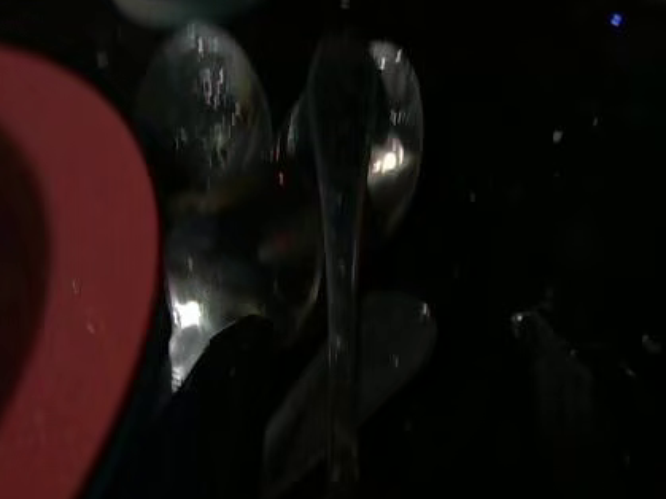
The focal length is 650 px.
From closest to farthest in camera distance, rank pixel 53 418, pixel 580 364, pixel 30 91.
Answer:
pixel 580 364
pixel 53 418
pixel 30 91

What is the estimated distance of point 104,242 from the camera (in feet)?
0.43

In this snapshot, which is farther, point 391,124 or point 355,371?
point 391,124

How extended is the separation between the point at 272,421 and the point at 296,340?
0.02 metres

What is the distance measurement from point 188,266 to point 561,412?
0.07 m

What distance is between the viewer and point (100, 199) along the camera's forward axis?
0.14m

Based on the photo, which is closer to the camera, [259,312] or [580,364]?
[580,364]

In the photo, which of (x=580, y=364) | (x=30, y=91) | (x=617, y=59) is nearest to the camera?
(x=580, y=364)

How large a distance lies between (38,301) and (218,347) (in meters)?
0.05

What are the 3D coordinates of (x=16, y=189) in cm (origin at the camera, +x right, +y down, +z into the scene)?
(-7.3, -1.4, 15.1)

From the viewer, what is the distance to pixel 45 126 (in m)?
0.16

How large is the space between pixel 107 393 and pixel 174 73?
79mm

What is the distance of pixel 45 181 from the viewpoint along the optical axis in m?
0.15

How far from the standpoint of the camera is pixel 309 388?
0.11m

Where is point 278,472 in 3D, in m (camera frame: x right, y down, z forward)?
(-0.009, 0.036, 0.103)

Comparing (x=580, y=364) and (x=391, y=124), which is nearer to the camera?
(x=580, y=364)

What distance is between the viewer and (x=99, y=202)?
0.452 feet

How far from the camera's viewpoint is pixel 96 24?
22.0cm

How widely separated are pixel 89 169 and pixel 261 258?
4.9 centimetres

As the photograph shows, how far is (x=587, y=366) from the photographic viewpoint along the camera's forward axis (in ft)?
0.28

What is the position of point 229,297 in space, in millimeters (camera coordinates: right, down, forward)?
(-19, 9, 122)

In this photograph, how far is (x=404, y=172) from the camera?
0.462ft

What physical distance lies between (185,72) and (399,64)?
50 mm
